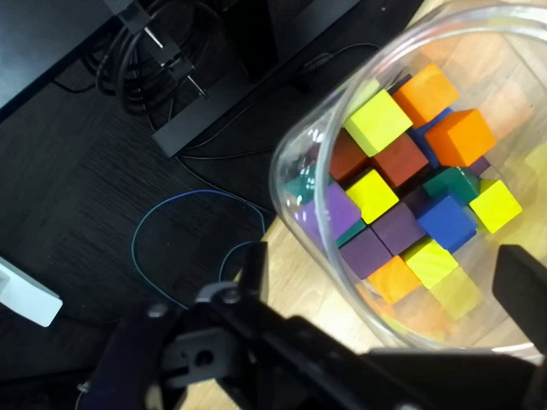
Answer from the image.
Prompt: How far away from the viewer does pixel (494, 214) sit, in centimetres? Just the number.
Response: 25.7

